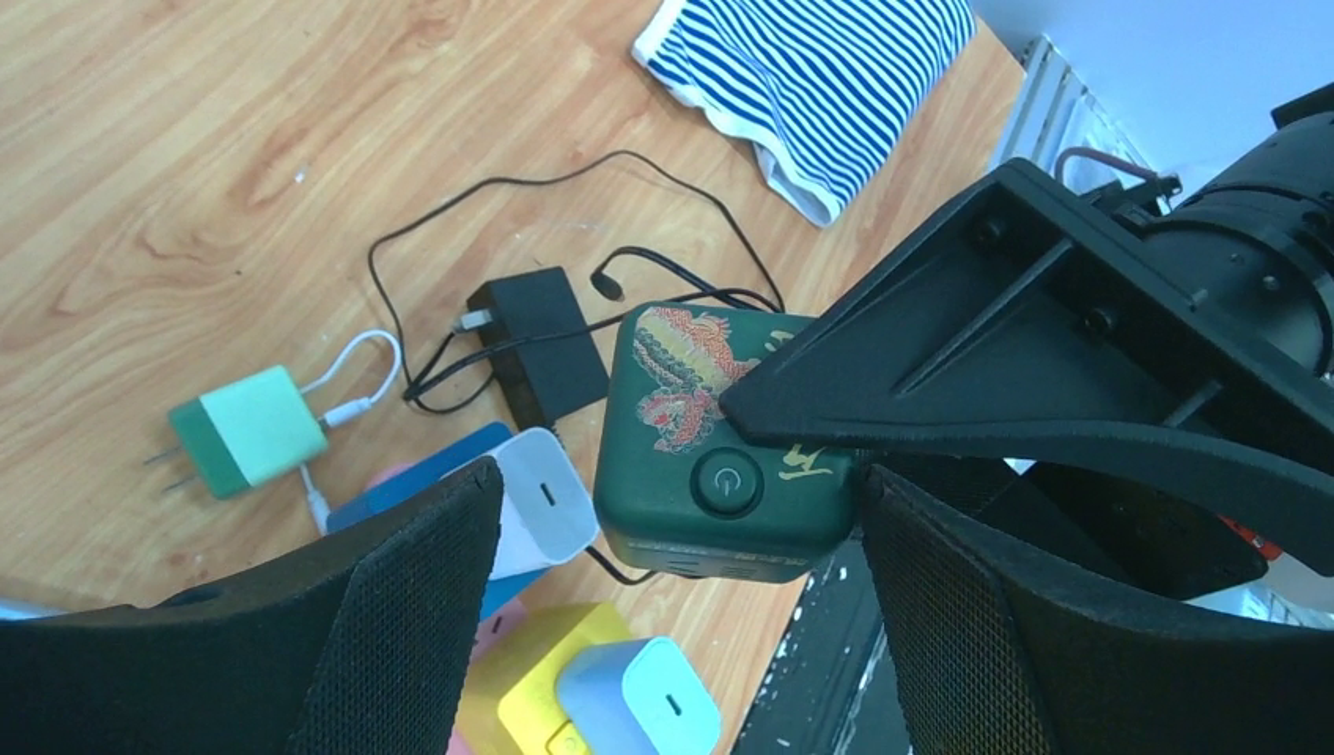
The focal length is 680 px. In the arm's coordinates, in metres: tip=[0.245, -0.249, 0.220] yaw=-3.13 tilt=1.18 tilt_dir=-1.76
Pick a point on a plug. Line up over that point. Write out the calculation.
Plug: at (247, 428)
Going straight down, the gripper lands at: (675, 468)
Gap right in the picture: about -0.103 m
Gap up in the picture: about 0.028 m
Picture right, in the arm's axes = (cos(yaw), sin(yaw)) = (cos(-3.13), sin(-3.13)) = (-1.000, -0.012)
Picture up, in the arm's axes = (-sin(yaw), cos(yaw)) = (0.012, -1.000)
Move = gap right * picture right + gap up * picture up = -0.103 * (-1.000, -0.012) + 0.028 * (0.012, -1.000) = (0.103, -0.027) m
Target = tip + move = (0.245, -0.249) + (0.103, -0.027) = (0.348, -0.276) m
Length of the move = sqrt(0.103^2 + (-0.027)^2) = 0.106 m
Lined up before the move (within 0.02 m)? 0.106 >= 0.02, so no
